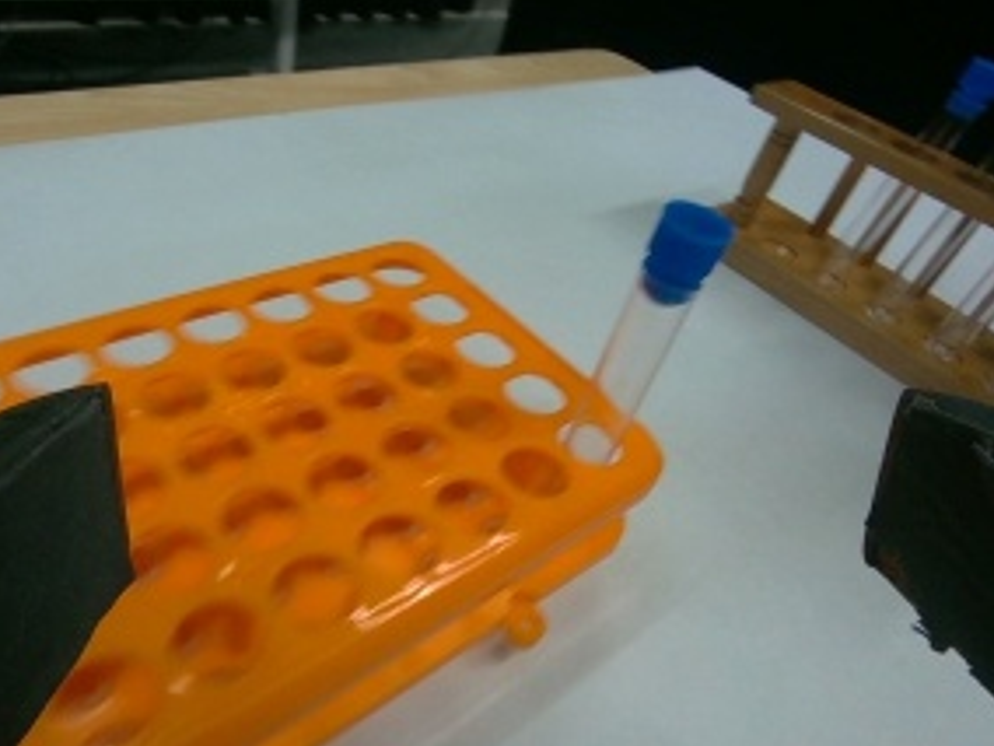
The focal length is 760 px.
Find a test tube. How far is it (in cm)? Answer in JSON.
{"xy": [694, 232], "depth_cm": 16.1}
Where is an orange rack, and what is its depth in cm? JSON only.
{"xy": [365, 502], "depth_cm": 18.3}
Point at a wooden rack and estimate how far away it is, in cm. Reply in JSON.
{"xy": [785, 243], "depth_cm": 40.2}
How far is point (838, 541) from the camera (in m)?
0.27
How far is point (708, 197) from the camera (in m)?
0.46
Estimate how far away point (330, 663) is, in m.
0.15
